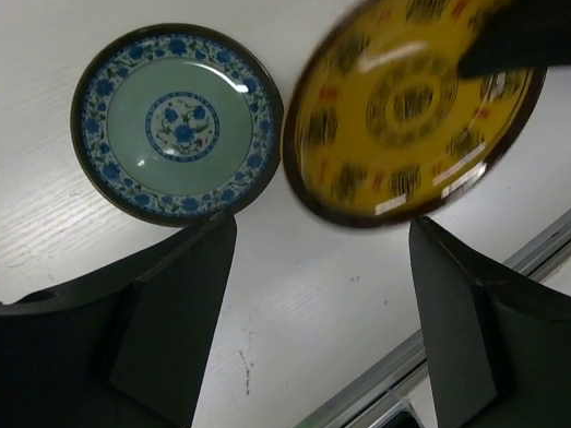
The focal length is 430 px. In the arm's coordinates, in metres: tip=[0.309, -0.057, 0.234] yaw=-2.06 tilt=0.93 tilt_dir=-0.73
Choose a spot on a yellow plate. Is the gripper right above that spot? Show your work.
Yellow plate: at (391, 135)
Where the gripper would land: (250, 198)
Error right in the image ≈ 0.049 m
Error up in the image ≈ 0.036 m
Image right, in the arm's axes = (cos(yaw), sin(yaw)) = (cos(-2.06), sin(-2.06)) = (-0.470, -0.883)
Image up, in the arm's axes = (-sin(yaw), cos(yaw)) = (0.883, -0.470)
Move = error right × image right + error up × image up = 0.049 × (-0.470, -0.883) + 0.036 × (0.883, -0.470) = (0.009, -0.060) m
Target = tip + move = (0.309, -0.057) + (0.009, -0.060) = (0.318, -0.117) m
Distance to move = √(0.009² + (-0.060)²) = 0.061 m
Lined up (within 0.02 m)? 0.061 ≥ 0.02, so no
